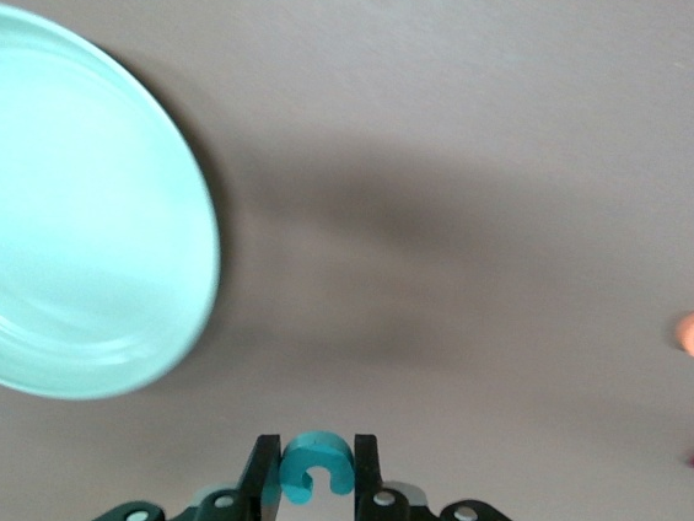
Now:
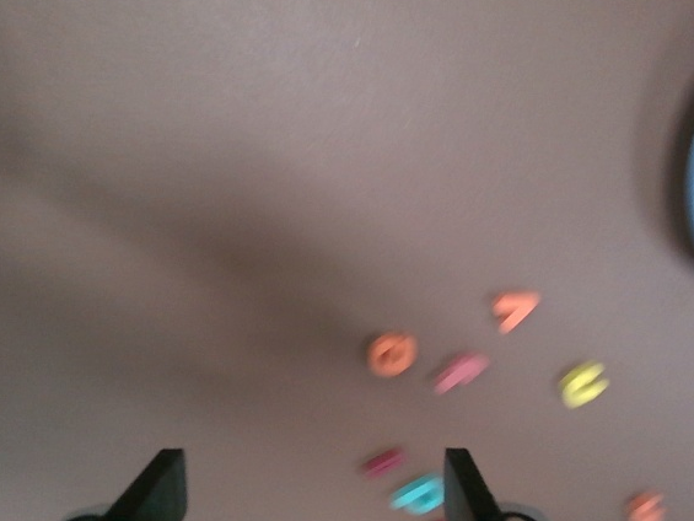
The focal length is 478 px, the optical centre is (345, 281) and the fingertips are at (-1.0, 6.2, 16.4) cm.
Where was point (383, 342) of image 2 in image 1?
[693, 324]
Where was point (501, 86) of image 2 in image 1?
out of view
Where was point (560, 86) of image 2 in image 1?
out of view
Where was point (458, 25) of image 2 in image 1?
out of view
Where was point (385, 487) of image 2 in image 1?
out of view
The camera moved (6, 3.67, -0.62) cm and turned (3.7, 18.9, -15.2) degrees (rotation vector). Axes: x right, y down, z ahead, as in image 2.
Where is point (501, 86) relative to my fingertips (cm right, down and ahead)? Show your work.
Match in image 1: out of view, so can't triangulate
Depth by eye ≈ 26.0 cm
Right of the camera = (x - centre x) * depth / focal length = (501 - 345) * 26.0 / 478 = 8.5 cm
Down from the camera = (y - centre y) * depth / focal length = (86 - 281) * 26.0 / 478 = -10.6 cm
Offset = (right, down, depth) - fingertips = (8.5, -10.6, 26.0) - (-1.0, 6.2, 16.4) = (9.5, -16.8, 9.6) cm
Between the fingers? no
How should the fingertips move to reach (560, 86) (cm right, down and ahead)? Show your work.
Match in image 1: out of view, so can't triangulate
Depth by eye ≈ 26.4 cm
Right of the camera ≈ 12.0 cm
Down from the camera ≈ -10.9 cm
Offset = (right, down, depth) - fingertips = (12.0, -10.9, 26.4) - (-1.0, 6.2, 16.4) = (13.0, -17.1, 10.0) cm
Between the fingers? no
